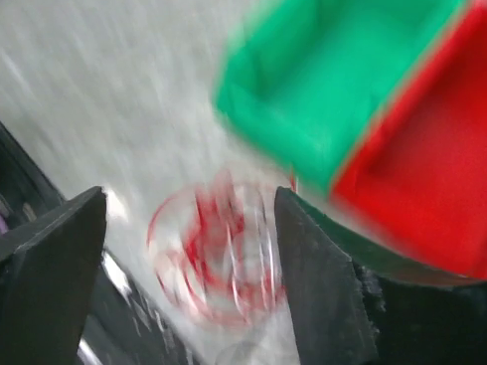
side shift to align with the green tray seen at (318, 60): 10.8 cm right
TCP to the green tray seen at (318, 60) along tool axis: 20.7 cm
